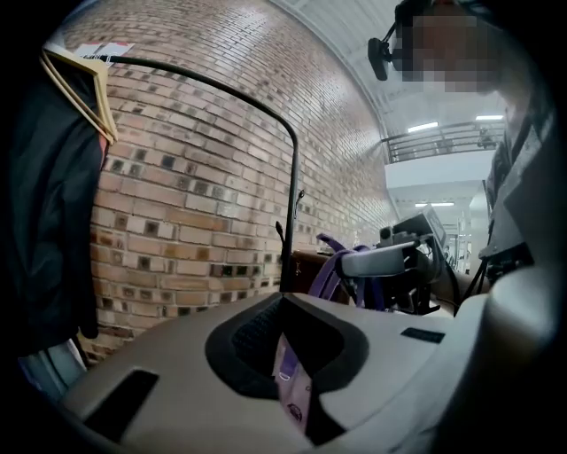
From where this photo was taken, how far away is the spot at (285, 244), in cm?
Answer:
About 41.3 cm
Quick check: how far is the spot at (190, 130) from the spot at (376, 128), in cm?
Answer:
About 447.1 cm
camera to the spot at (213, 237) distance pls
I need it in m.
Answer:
About 0.486 m
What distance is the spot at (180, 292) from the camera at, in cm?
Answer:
About 39.8 cm
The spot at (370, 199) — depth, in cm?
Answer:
About 174.2 cm
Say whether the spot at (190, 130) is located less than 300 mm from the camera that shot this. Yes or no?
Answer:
No
